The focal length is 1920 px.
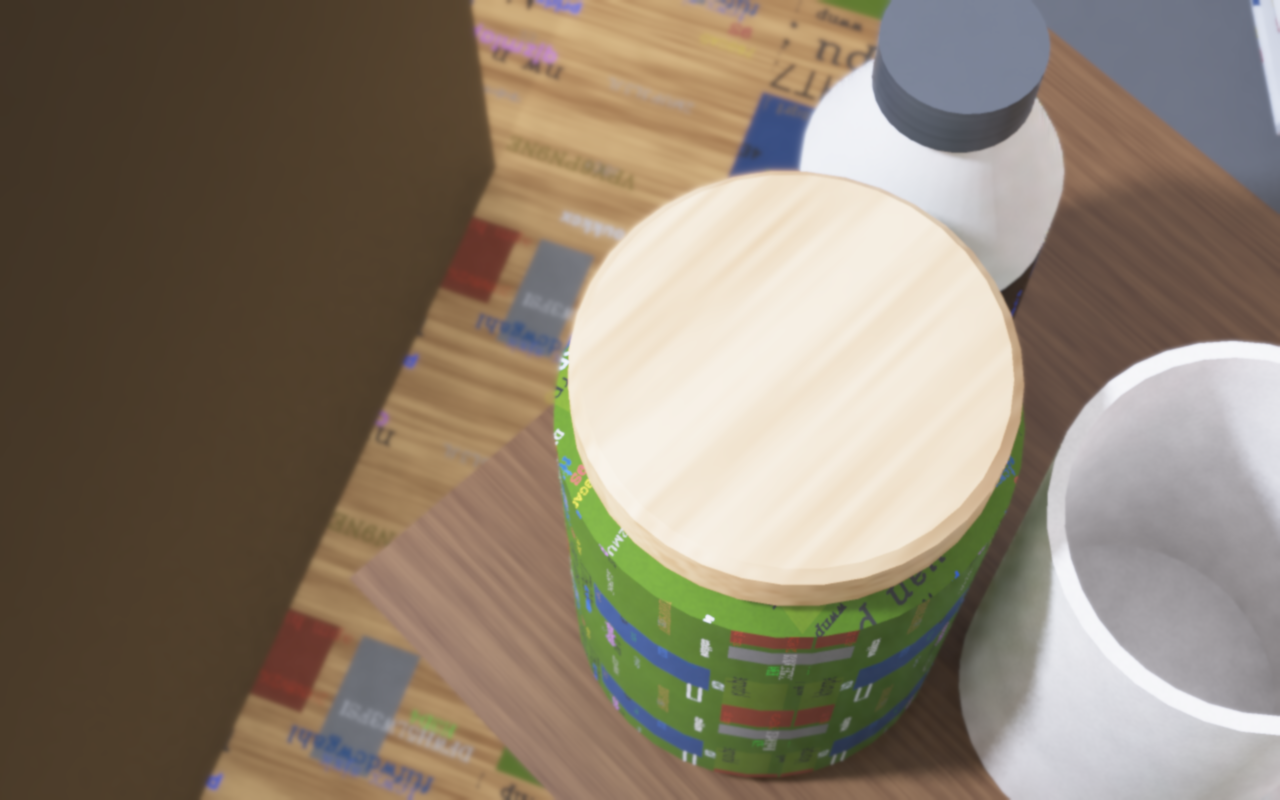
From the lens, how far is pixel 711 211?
1.080ft

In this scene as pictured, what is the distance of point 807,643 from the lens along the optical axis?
1.060 ft

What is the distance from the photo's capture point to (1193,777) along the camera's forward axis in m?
0.35

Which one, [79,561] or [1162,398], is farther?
[79,561]

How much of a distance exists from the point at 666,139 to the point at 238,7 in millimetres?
580

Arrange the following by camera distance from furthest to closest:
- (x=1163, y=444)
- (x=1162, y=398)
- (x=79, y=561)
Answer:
1. (x=79, y=561)
2. (x=1163, y=444)
3. (x=1162, y=398)

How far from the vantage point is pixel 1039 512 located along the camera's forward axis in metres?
0.34

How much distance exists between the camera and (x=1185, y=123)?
1.601ft

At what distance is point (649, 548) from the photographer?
31.6cm

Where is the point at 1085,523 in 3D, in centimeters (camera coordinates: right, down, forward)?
(9.8, 2.7, 42.1)

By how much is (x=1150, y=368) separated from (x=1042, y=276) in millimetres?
128

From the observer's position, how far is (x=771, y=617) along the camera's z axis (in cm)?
31.8

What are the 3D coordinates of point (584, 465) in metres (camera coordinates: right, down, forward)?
(-0.009, 0.011, 0.324)

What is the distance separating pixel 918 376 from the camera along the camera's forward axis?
0.32 m

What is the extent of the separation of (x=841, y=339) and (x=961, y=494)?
0.03m

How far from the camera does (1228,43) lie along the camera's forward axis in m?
0.50

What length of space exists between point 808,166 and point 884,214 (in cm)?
4.7

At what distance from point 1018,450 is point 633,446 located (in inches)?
2.73

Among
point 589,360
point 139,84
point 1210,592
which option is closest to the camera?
point 589,360

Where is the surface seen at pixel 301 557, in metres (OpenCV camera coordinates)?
(-0.225, 0.105, 1.281)

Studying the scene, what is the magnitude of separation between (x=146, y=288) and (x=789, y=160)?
642mm

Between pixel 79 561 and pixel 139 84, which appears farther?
pixel 79 561

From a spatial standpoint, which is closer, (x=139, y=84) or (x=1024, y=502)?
(x=1024, y=502)
